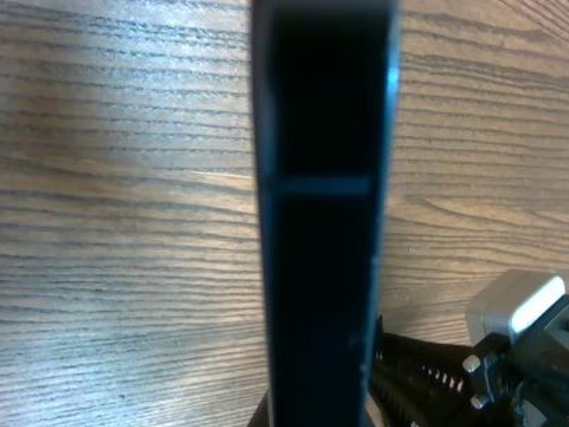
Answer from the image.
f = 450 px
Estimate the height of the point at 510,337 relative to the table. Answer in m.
about 0.103 m
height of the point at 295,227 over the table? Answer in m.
about 0.147 m
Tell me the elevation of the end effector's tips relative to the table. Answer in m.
about 0.121 m
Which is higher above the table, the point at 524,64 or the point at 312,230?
the point at 312,230
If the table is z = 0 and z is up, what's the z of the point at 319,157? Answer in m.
about 0.149 m
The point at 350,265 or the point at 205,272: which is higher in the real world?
the point at 350,265
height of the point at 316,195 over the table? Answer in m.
about 0.148 m
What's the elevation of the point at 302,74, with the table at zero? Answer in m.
about 0.148 m
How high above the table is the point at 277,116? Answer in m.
about 0.147 m
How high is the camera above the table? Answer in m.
about 0.184 m
